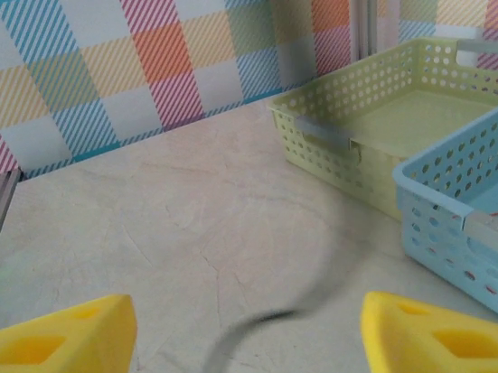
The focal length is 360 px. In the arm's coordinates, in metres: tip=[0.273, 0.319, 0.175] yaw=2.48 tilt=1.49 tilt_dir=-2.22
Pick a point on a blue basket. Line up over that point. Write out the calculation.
Blue basket: at (475, 172)
Where the gripper would land: below the picture
Error right in the picture ≈ 0.190 m
Error up in the picture ≈ 0.214 m
Picture right, in the arm's axes = (cos(yaw), sin(yaw)) = (cos(2.48), sin(2.48)) = (-0.789, 0.614)
Picture up, in the arm's axes = (-sin(yaw), cos(yaw)) = (-0.614, -0.789)
Move = error right × picture right + error up × picture up = 0.190 × (-0.789, 0.614) + 0.214 × (-0.614, -0.789) = (-0.281, -0.052) m
New position = tip + move = (0.273, 0.319) + (-0.281, -0.052) = (-0.008, 0.267) m
Distance to move = √((-0.281)² + (-0.052)²) = 0.286 m
Lined up to begin with (within 0.02 m)? 0.286 ≥ 0.02, so no
